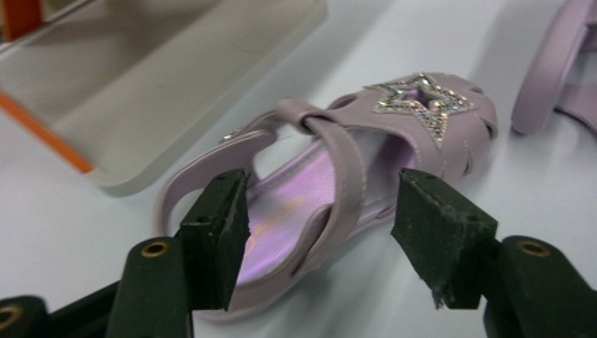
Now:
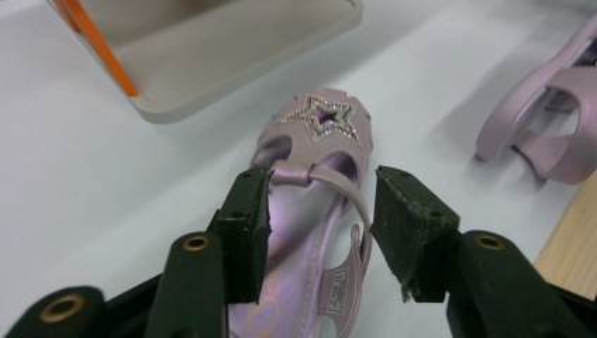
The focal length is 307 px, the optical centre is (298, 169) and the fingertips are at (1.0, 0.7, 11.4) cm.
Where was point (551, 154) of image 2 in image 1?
out of view
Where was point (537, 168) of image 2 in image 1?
[595, 127]
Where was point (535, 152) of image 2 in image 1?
[584, 109]
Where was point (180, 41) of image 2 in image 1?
[131, 91]
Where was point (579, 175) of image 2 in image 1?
out of view
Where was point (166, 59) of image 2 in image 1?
[119, 117]
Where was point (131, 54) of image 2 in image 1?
[77, 122]
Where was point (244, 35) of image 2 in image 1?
[202, 64]
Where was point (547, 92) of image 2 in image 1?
[589, 31]
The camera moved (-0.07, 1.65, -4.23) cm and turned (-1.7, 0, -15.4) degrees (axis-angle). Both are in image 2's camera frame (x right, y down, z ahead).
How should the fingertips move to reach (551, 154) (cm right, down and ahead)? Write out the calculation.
In image 1: out of view, so can't triangulate
Estimated depth ≈ 20.7 cm
Right of the camera ≈ 17.3 cm
Down from the camera ≈ -1.0 cm
Offset = (right, down, depth) - fingertips = (17.3, -1.0, 20.7) - (1.0, 0.7, 11.4) = (16.3, -1.7, 9.3) cm
Between the fingers? no
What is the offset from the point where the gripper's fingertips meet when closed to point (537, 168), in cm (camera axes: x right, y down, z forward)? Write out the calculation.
In image 1: (595, 127)
Lens distortion: small
Corrected for the turn = (595, 127) rotated by (1.7, 0, 15.4) degrees = (597, 198)
Shift in x = 597 - 537 = 60 px
Pixels from centre = 597 - 298 = 299 px
Depth = (focal length · move right - pixels from centre · move ahead) / shift = (307 · (-0.07) - 299 · (-4.23)) / 60 = (-21.49 - (-1264.77)) / 60 = 1243.28 / 60 = 20.7 cm
Right of the camera ≈ 16.3 cm
Down from the camera ≈ -0.1 cm
Offset = (right, down, depth) - fingertips = (16.3, -0.1, 20.7) - (1.0, 0.7, 11.4) = (15.3, -0.8, 9.3) cm
Between the fingers? no
